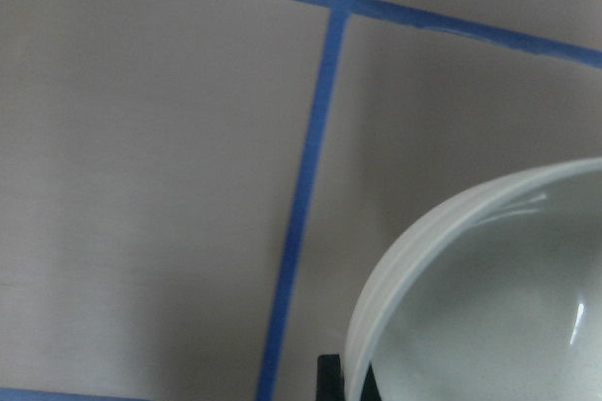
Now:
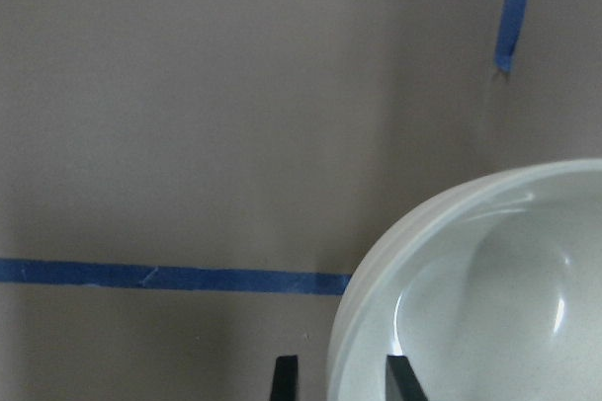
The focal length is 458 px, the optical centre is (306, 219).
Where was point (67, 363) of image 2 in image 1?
out of view
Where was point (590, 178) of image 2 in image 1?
out of view
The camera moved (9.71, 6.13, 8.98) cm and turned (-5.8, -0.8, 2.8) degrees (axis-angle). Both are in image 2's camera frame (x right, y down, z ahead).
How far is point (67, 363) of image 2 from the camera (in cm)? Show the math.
Match in image 1: out of view, so can't triangulate
Estimated depth ≈ 19.1 cm
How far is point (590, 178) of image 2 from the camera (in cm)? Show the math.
Match in image 1: out of view, so can't triangulate
Estimated depth ≈ 20.2 cm
